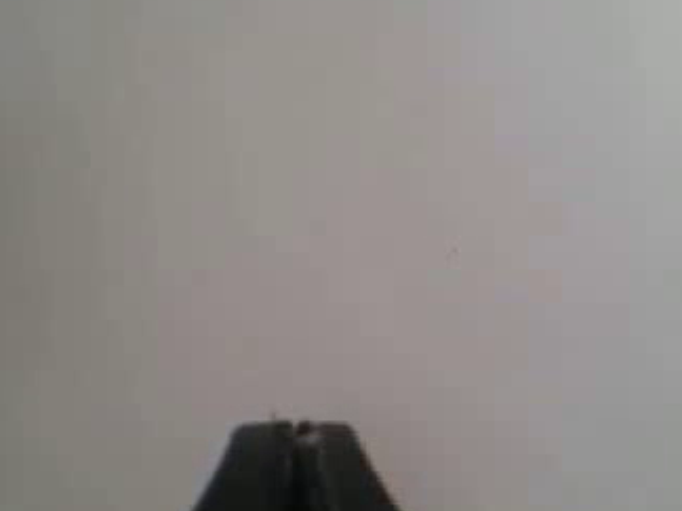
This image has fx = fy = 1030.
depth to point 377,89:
339 millimetres.
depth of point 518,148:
344 millimetres.
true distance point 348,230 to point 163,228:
60 millimetres.
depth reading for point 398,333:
341 millimetres.
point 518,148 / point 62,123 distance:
150 millimetres.
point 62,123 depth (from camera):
330 millimetres.
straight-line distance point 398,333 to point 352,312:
17 millimetres.
